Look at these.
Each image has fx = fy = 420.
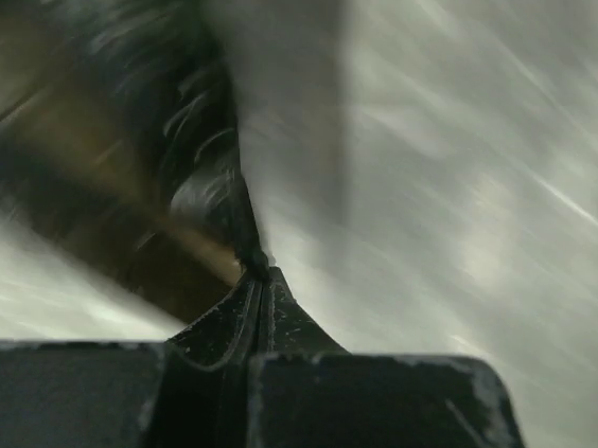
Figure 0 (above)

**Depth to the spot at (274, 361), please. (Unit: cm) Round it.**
~3 centimetres.

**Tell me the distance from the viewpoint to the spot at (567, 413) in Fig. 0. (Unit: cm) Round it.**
~20 centimetres.

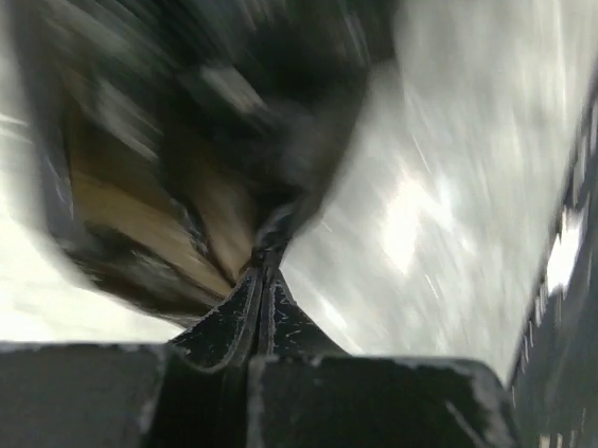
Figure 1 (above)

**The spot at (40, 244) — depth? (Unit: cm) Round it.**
~21 centimetres.

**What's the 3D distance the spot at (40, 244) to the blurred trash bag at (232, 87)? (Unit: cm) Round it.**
~13 centimetres.

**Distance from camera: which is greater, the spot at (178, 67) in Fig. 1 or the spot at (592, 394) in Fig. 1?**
The spot at (592, 394) in Fig. 1.

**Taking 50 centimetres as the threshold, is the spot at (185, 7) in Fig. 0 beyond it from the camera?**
No.

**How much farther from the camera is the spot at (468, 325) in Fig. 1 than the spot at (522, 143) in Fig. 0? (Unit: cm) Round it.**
3 centimetres.

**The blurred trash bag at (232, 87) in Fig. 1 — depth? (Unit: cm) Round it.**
~18 centimetres.

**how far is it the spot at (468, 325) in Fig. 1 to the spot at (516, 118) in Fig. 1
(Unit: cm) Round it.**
~10 centimetres.

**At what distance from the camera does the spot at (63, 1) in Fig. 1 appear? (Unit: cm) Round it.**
~17 centimetres.

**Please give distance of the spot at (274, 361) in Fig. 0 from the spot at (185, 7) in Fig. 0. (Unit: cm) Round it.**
~19 centimetres.

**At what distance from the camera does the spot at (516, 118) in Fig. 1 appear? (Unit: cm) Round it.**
~18 centimetres.

